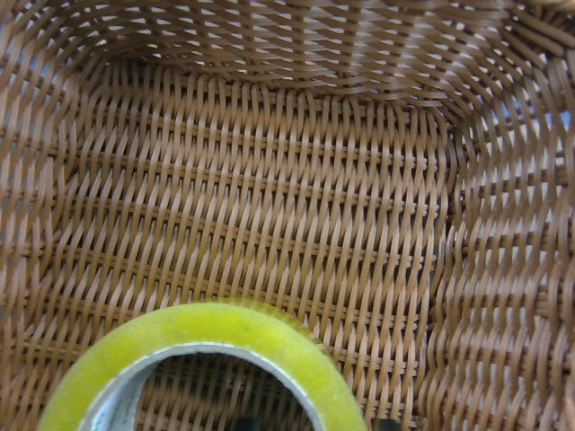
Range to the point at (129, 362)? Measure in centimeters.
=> Approx. 13.7 cm
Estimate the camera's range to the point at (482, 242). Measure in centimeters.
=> Approx. 16.8 cm
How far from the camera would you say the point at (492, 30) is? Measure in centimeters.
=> Approx. 15.7 cm
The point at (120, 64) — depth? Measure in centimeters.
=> Approx. 19.7 cm
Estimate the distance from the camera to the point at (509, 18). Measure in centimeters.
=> Approx. 15.1 cm
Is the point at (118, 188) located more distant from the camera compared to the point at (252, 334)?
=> Yes
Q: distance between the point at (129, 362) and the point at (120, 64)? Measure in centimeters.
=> Approx. 13.6 cm
